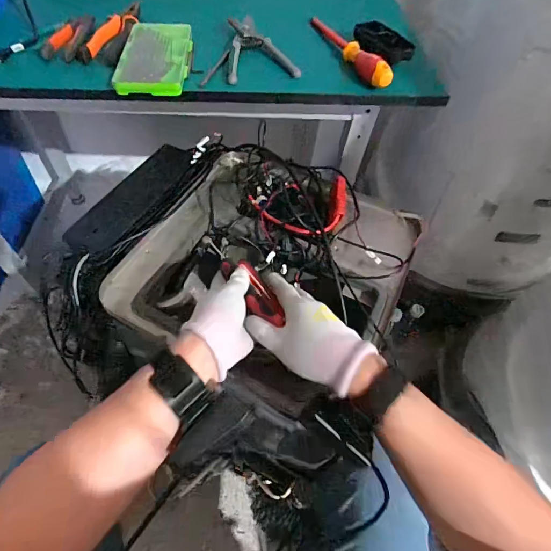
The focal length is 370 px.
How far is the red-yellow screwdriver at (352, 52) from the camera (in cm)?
58.4
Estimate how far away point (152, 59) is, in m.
0.557
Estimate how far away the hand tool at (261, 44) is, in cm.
59.2
